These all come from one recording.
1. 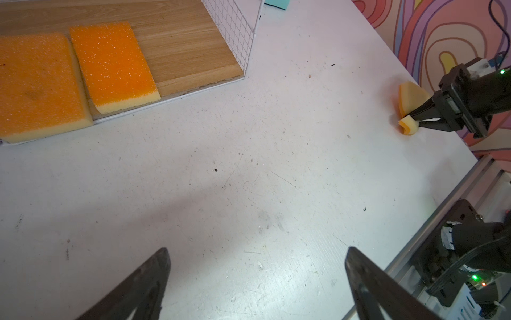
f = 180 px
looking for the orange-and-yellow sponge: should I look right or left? left
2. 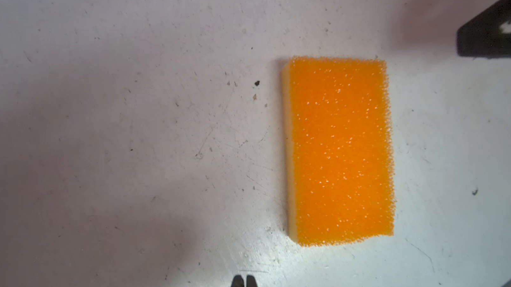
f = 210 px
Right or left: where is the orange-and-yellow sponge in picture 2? right
